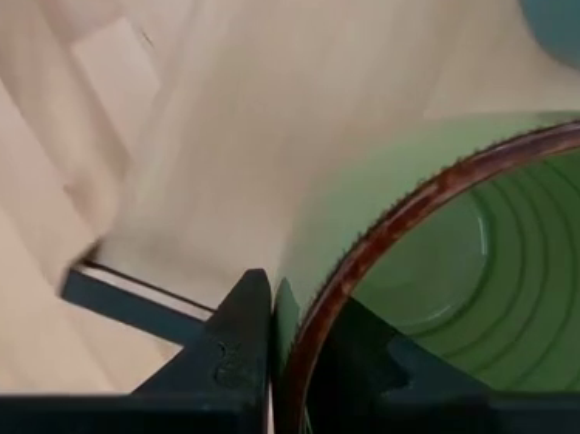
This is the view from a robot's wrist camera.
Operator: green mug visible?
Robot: yes
